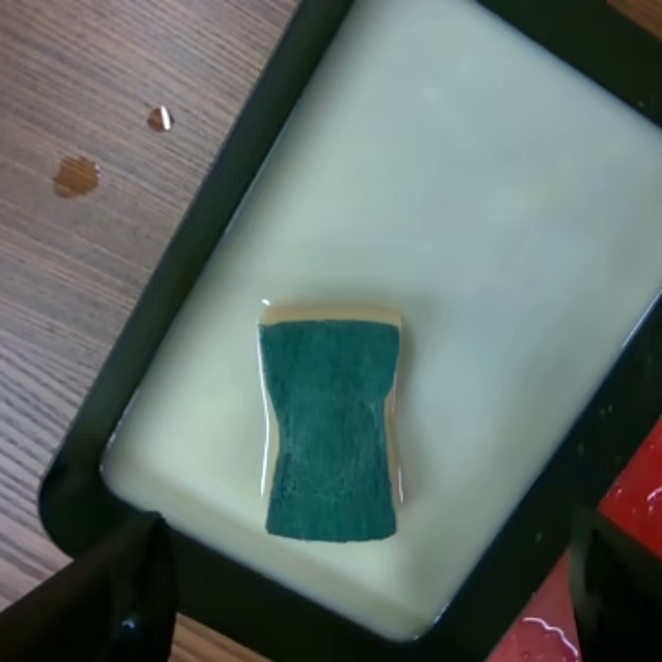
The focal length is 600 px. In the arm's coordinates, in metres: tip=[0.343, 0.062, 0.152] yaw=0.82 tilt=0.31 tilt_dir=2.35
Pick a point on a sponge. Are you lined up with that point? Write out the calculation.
Sponge: pixel (328, 342)
Where the gripper would land: (365, 369)
Error right in the image ≈ -0.014 m
Error up in the image ≈ 0.010 m
Image right, in the arm's axes = (cos(yaw), sin(yaw)) = (cos(0.82), sin(0.82)) = (0.682, 0.731)
Image up, in the arm's axes = (-sin(yaw), cos(yaw)) = (-0.731, 0.682)
Move = error right × image right + error up × image up = -0.014 × (0.682, 0.731) + 0.010 × (-0.731, 0.682) = (-0.017, -0.003) m
Goal = tip + move = (0.343, 0.062) + (-0.017, -0.003) = (0.326, 0.059) m
Distance to move = √((-0.017)² + (-0.003)²) = 0.017 m
Lined up (within 0.02 m)? 0.017 < 0.02, so yes
